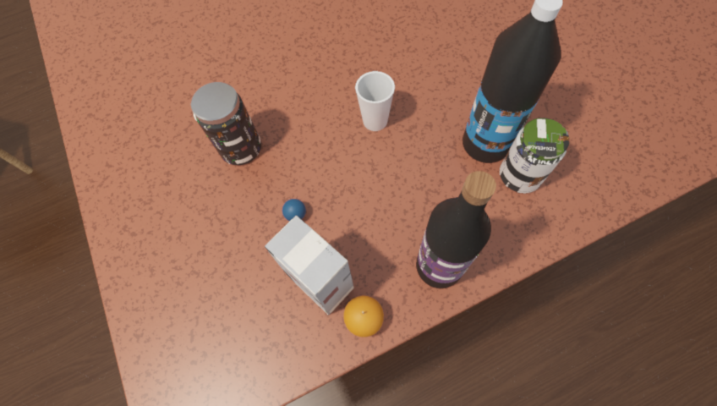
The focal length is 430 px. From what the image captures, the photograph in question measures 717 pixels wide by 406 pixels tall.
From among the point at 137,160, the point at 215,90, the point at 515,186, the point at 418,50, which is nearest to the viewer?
the point at 215,90

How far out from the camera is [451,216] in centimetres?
48.3

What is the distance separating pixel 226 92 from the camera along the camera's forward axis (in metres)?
0.67

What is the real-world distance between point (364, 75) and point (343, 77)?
13.5 centimetres

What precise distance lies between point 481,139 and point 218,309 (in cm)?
50.8

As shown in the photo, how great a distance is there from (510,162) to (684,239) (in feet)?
4.23

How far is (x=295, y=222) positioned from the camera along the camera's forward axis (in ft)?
1.85

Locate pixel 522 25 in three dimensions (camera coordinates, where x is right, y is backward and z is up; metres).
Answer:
(0.202, -0.530, 0.219)

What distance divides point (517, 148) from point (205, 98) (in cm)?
48.9

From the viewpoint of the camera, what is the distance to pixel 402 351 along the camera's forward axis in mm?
1444

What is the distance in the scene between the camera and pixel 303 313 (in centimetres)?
67.4

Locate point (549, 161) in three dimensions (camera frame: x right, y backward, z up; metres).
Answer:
(0.285, -0.640, 0.061)

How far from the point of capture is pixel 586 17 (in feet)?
2.92

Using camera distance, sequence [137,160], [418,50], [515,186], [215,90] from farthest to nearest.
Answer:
1. [418,50]
2. [137,160]
3. [515,186]
4. [215,90]

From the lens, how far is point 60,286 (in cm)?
158.2

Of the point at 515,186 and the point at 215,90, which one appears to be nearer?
the point at 215,90

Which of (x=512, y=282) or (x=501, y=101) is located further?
(x=512, y=282)

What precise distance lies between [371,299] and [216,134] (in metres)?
0.36

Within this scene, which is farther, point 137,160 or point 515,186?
point 137,160

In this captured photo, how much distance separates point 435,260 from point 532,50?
290 mm

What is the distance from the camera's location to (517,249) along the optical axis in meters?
0.70

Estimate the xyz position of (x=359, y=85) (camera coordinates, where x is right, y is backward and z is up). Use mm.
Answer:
(2, -734, 202)

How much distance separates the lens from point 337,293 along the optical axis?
62.1 centimetres
